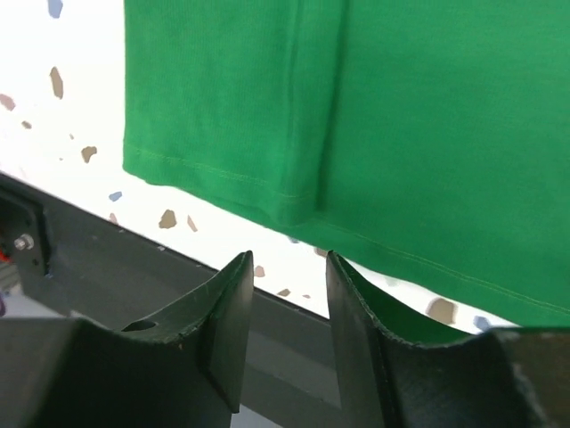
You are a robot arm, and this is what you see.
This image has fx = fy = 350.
In three-dimensional space, how far apart are the point at (x=226, y=260) and the point at (x=294, y=55)? In centimetres, please. Use a full sentence.
In the real scene, the point at (x=226, y=260) and the point at (x=294, y=55) are separated by 13.1 cm, point to point.
Depth estimate for the point at (x=237, y=349), please. In centimetres, please. Use a full sentence.
The camera is separated from the point at (x=237, y=349) by 10.3 cm.
Which is further into the scene, the point at (x=294, y=55) or the point at (x=554, y=346)? Use a full sentence.
Of the point at (x=294, y=55) and the point at (x=554, y=346), the one with the larger depth is the point at (x=294, y=55).
Pick the farther one: the point at (x=226, y=260) or the point at (x=490, y=359). Use a full sentence.
Checking the point at (x=226, y=260) against the point at (x=490, y=359), the farther from the camera turns out to be the point at (x=226, y=260).
